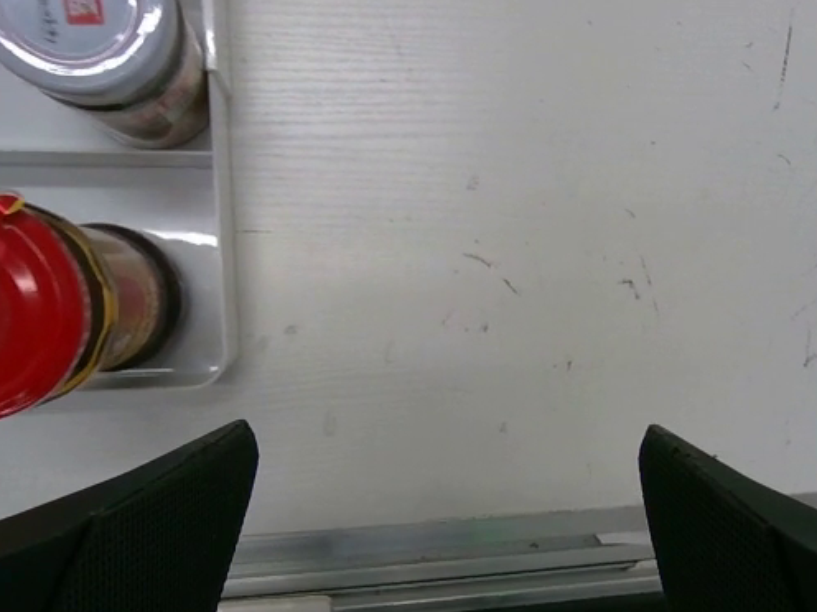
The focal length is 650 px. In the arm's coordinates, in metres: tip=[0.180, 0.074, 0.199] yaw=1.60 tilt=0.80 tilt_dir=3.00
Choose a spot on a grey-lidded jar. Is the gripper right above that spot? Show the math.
Grey-lidded jar: pixel (98, 33)
Spot straight below the gripper: (400, 361)
Gap right in the image ≈ -0.104 m
Gap up in the image ≈ 0.118 m
Image right, in the arm's axes = (cos(yaw), sin(yaw)) = (cos(1.60), sin(1.60)) = (-0.029, 1.000)
Image up, in the arm's axes = (-sin(yaw), cos(yaw)) = (-1.000, -0.029)
Move = gap right × image right + gap up × image up = -0.104 × (-0.029, 1.000) + 0.118 × (-1.000, -0.029) = (-0.115, -0.107) m
New position = tip + move = (0.180, 0.074) + (-0.115, -0.107) = (0.065, -0.033) m
Length of the move = √((-0.115)² + (-0.107)²) = 0.157 m
Lined up (within 0.02 m)? 0.157 ≥ 0.02, so no
